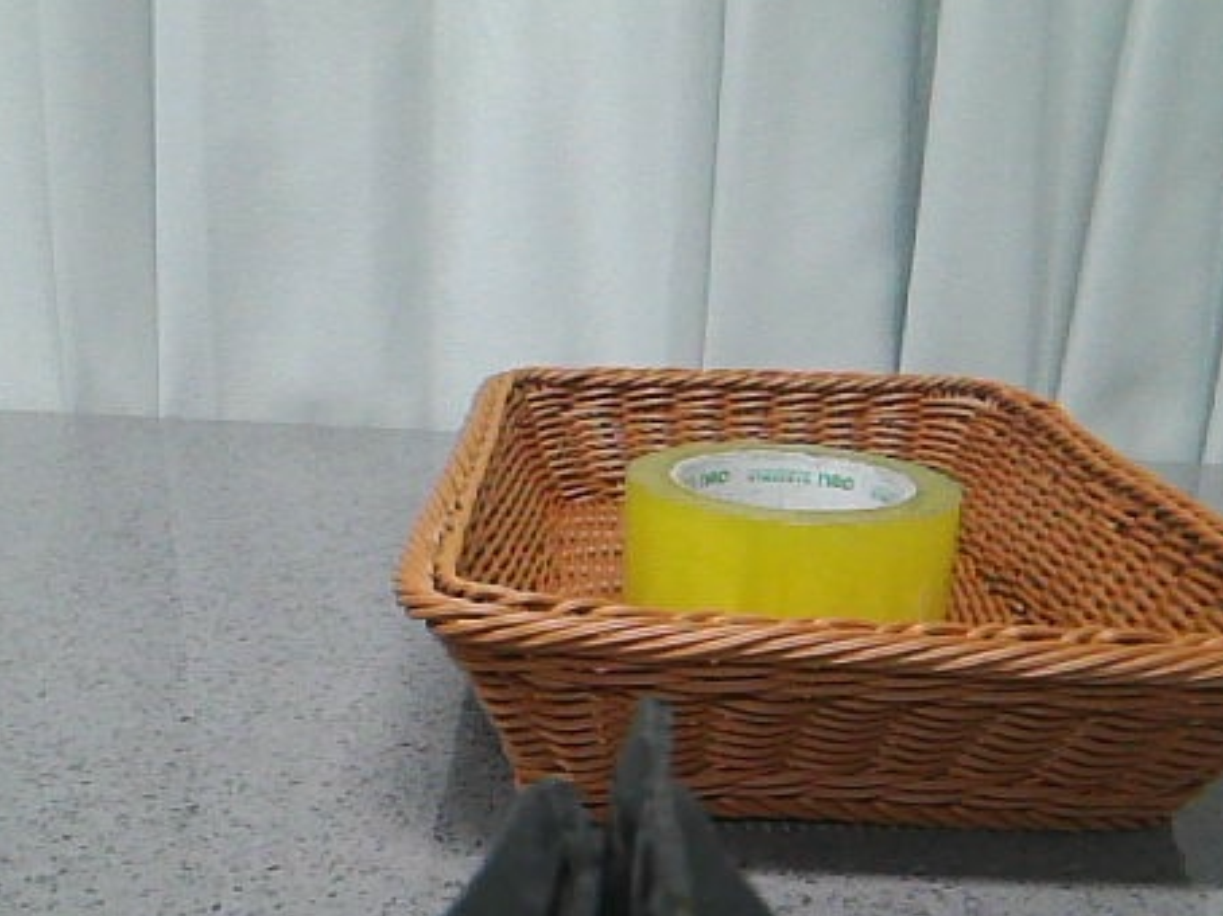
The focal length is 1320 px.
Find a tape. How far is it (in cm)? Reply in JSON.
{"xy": [758, 529], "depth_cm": 39.3}
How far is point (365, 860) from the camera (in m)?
0.322
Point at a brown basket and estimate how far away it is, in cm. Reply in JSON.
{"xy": [1130, 645], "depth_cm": 30.1}
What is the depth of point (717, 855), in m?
0.101
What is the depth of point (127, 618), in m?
0.473
